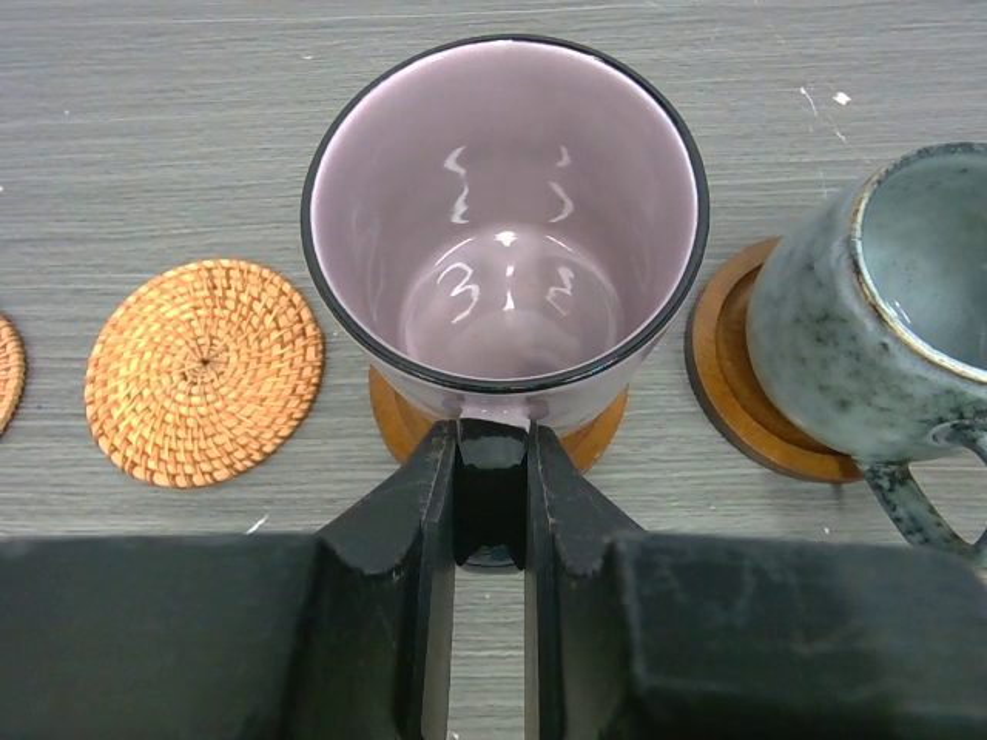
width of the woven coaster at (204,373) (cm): 11
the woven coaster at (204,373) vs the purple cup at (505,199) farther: woven coaster
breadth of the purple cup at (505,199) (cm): 9
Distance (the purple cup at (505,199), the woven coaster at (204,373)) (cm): 17
